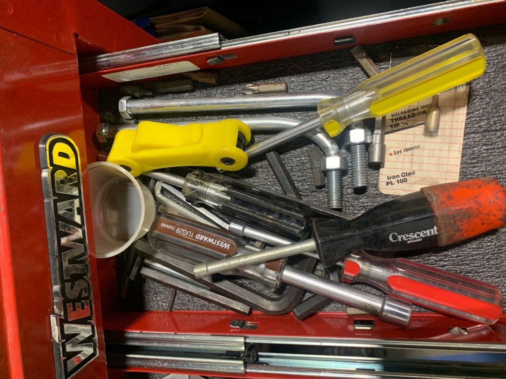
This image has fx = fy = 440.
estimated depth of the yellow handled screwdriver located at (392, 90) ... 27.3cm
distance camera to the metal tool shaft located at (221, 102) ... 31.8cm
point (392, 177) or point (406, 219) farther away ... Point (392, 177)
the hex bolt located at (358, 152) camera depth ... 30.4cm
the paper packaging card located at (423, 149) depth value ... 30.7cm
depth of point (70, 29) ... 27.6cm
